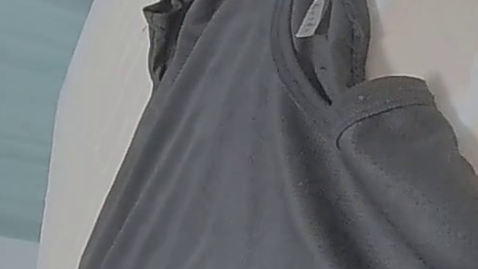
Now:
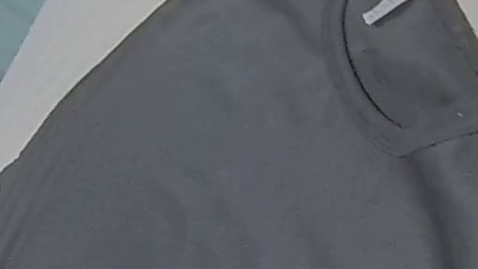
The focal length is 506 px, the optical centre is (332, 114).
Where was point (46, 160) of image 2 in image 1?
out of view
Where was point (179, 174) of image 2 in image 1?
out of view
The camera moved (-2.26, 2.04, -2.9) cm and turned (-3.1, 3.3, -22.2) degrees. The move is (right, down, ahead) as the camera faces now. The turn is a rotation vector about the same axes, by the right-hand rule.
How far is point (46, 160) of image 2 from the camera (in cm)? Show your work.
Same point in image 1: out of view, so can't triangulate
Depth ≈ 48.5 cm
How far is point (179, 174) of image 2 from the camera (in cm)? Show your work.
Same point in image 1: out of view, so can't triangulate
Depth ≈ 29.1 cm
